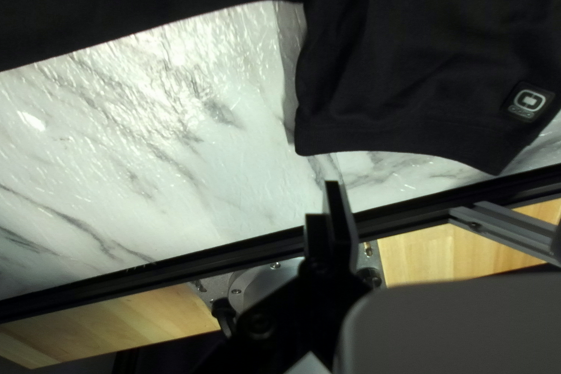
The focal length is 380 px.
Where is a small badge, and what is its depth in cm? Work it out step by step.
Location: (530, 99)
Endpoints: (512, 91), (543, 111)
Size in the image = √((543 − 512)² + (111 − 91)²) = 37 px
Actual size ≈ 2.3 cm
Distance = focal length × actual size / size in the image = 380 × 2.3 / 37 = 23.6 cm
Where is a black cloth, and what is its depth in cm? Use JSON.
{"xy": [413, 65], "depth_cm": 21.4}
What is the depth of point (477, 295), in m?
0.074
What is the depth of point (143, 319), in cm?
42.8
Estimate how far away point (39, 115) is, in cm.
22.7
